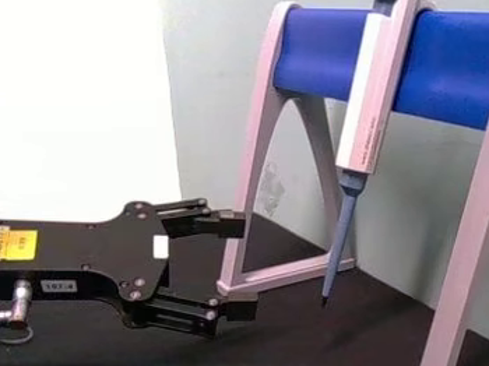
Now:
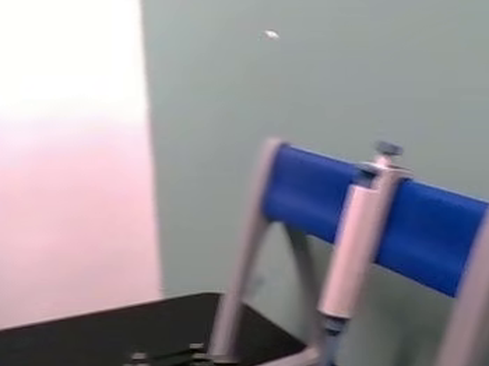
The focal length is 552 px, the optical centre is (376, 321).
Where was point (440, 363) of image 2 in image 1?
[469, 203]
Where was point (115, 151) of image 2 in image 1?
[128, 71]
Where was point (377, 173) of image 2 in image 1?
out of view
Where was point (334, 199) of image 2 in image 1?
[351, 51]
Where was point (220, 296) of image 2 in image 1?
hidden
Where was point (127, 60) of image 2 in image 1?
out of view
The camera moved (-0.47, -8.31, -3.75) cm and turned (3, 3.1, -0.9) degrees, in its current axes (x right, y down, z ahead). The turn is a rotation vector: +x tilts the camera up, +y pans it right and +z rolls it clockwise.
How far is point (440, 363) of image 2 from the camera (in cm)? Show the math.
Same point in image 1: (469, 203)
Lens distortion: small
Corrected for the turn = (469, 203) rotated by (-3, -3.1, 0.9) degrees = (439, 235)
Shift in y = 235 - 363 = -128 px
Pixels from centre = 235 - 321 = -86 px
Depth = (focal length * move down - pixels from centre * move ahead) / shift = (552 * (-8.31) - (-86) * (-3.75)) / (-128) = (-4587.12 - 322.5) / (-128) = -4909.62 / (-128) = 38.4 cm
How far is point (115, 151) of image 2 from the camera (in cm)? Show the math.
Same point in image 1: (128, 71)
Lens distortion: small
Corrected for the turn = (128, 71) rotated by (-3, -3.1, 0.9) degrees = (101, 95)
Shift in y = 95 - 151 = -56 px
Pixels from centre = 95 - 321 = -226 px
Depth = (focal length * move down - pixels from centre * move ahead) / shift = (552 * (-8.31) - (-226) * (-3.75)) / (-56) = (-4587.12 - 847.5) / (-56) = -5434.62 / (-56) = 97.0 cm
